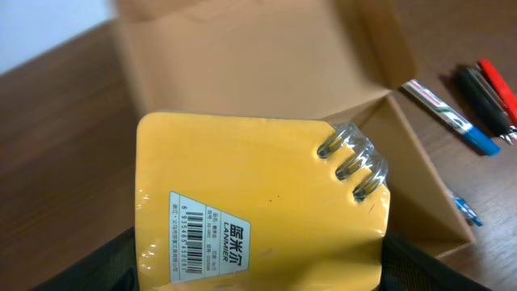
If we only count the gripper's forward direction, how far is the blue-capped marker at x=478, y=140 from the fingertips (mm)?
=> Roughly 204 millimetres.
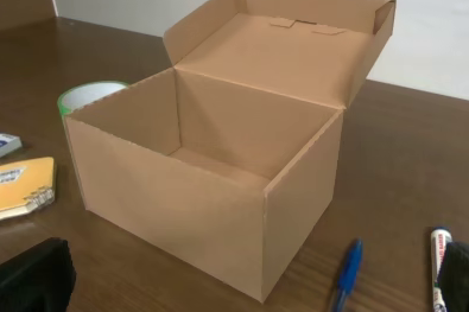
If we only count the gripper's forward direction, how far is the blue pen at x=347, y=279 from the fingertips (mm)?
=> Roughly 140 millimetres.
